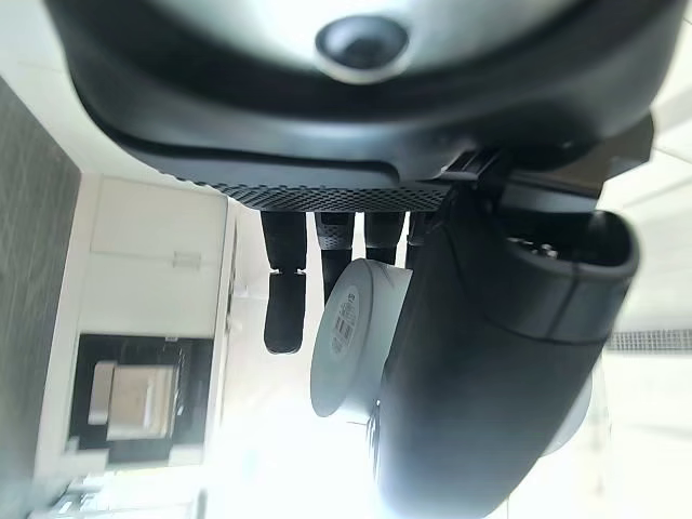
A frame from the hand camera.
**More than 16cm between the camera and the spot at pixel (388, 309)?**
Nope.

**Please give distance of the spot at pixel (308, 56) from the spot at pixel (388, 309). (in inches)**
3.0in.

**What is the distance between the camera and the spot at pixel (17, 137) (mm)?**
1212mm.

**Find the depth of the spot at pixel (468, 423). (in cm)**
6.2cm.

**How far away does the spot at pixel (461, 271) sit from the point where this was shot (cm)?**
5.6cm.

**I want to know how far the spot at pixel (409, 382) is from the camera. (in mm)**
68mm.

